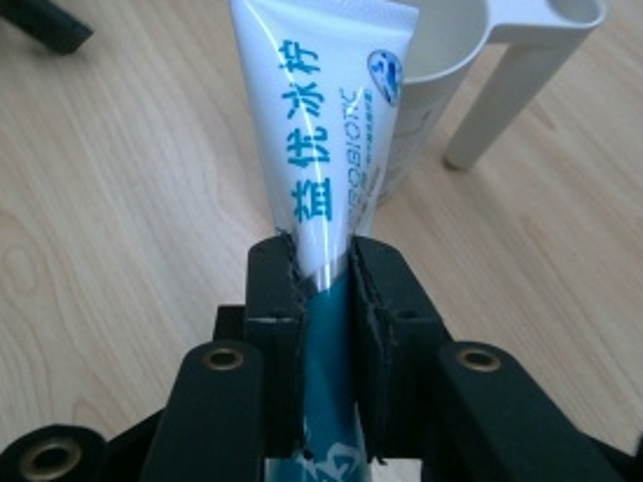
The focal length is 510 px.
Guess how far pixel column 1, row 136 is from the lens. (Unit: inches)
Estimated at 9.4 inches.

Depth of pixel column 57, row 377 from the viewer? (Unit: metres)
About 0.196 metres from the camera.

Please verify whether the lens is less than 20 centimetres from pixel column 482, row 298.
No

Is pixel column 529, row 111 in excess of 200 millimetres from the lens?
Yes

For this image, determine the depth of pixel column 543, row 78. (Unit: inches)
Around 8.1 inches.

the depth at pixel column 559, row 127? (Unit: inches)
The depth is 11.5 inches.

